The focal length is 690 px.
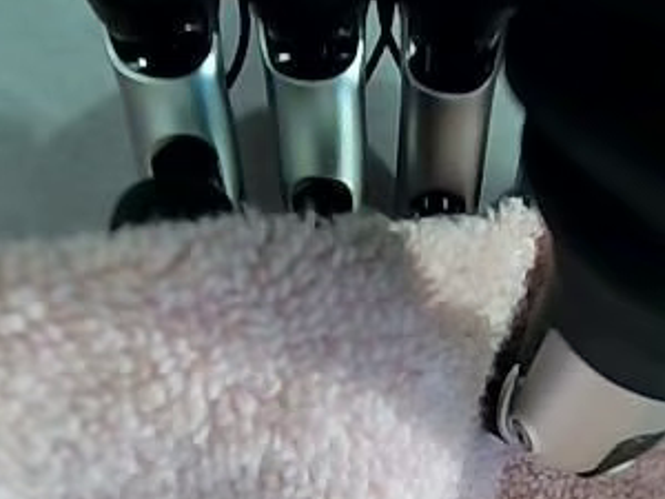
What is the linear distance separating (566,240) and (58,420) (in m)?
0.074

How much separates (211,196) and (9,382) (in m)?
0.041

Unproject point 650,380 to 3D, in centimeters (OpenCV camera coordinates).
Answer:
(3.7, 1.5, 7.6)

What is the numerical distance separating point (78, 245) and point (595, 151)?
75mm

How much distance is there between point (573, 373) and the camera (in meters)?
0.076

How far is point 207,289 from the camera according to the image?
0.323 ft

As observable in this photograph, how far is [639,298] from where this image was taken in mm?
68

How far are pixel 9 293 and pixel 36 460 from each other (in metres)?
0.024

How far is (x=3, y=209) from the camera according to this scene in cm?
14.2

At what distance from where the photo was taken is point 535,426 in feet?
0.264

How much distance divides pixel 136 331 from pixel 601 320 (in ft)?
0.205

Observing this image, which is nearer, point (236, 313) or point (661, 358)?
point (661, 358)

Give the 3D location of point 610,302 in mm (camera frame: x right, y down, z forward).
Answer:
(30, 5, 71)

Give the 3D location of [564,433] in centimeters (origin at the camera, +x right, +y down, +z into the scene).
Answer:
(2.7, 2.2, 7.7)

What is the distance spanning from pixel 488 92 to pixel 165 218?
5.3cm

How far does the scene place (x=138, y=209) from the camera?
118mm

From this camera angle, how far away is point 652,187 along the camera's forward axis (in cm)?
6.0

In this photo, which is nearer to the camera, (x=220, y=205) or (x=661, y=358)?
(x=661, y=358)

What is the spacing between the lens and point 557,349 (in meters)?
0.077

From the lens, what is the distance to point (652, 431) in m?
0.073
